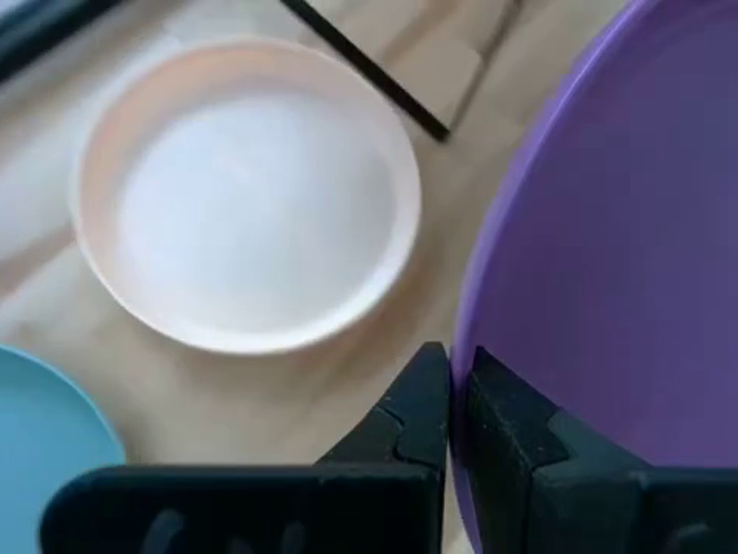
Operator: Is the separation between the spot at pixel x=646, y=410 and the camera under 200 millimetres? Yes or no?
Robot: Yes.
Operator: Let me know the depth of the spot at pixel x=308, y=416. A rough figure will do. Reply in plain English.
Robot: The estimated depth of the spot at pixel x=308, y=416 from the camera is 279 millimetres.
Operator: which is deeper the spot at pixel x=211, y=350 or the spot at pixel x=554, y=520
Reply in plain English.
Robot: When the spot at pixel x=211, y=350 and the spot at pixel x=554, y=520 are compared by camera distance, the farther is the spot at pixel x=211, y=350.
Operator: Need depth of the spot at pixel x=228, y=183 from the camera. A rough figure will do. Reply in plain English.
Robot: By my estimate, the spot at pixel x=228, y=183 is 302 millimetres from the camera.
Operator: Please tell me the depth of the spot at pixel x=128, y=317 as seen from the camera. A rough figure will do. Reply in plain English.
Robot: By my estimate, the spot at pixel x=128, y=317 is 281 millimetres from the camera.
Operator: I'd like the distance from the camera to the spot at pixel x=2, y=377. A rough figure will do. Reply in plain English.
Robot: The depth of the spot at pixel x=2, y=377 is 263 millimetres.
